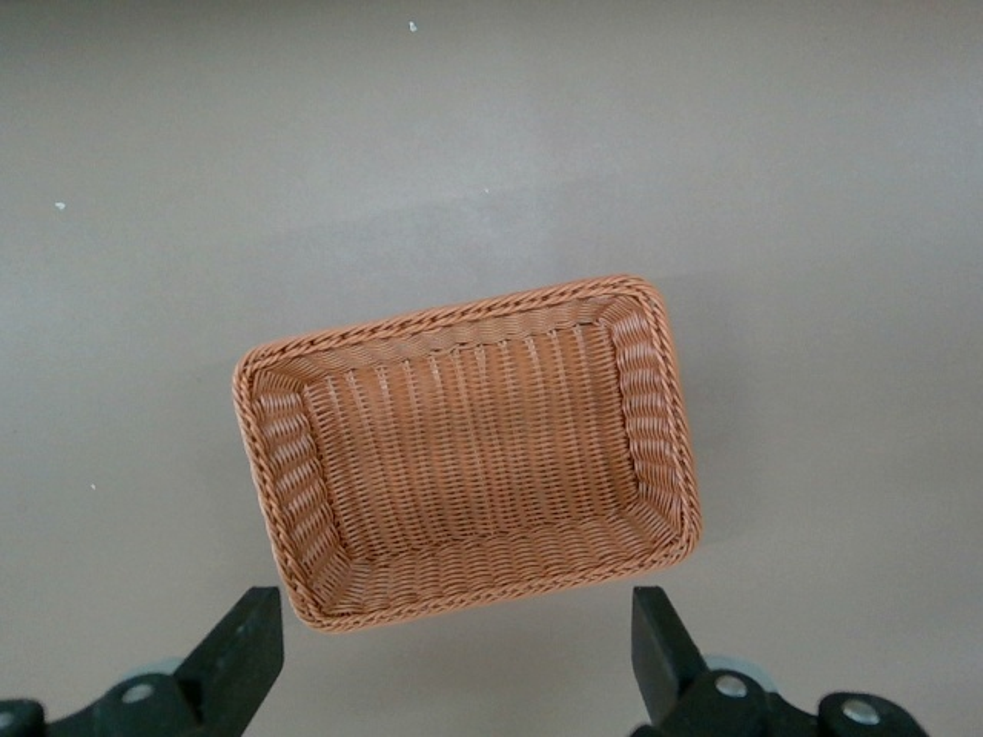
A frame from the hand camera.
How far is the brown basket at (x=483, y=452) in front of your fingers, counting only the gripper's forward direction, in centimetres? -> roughly 33.3 centimetres
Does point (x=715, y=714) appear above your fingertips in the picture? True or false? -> false
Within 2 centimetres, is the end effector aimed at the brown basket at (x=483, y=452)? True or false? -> false
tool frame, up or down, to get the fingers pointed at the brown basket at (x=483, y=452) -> down
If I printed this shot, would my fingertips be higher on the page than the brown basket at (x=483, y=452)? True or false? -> false
